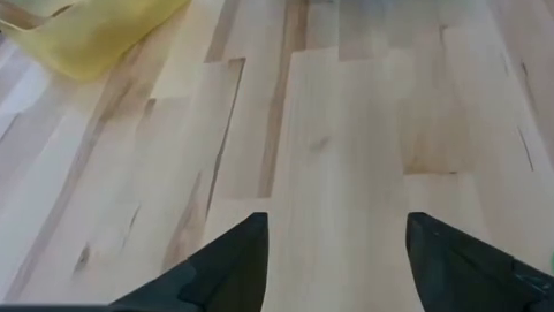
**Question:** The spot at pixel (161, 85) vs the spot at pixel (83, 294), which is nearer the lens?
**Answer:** the spot at pixel (83, 294)

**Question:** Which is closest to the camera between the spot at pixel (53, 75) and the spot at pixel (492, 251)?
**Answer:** the spot at pixel (492, 251)

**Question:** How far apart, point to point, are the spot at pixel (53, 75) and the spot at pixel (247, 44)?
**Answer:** 21.8 cm

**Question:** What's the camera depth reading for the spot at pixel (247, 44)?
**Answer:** 37.0 cm

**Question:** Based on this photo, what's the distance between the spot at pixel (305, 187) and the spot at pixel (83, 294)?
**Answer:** 15.8 cm

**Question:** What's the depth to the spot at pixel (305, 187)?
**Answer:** 25.1 cm

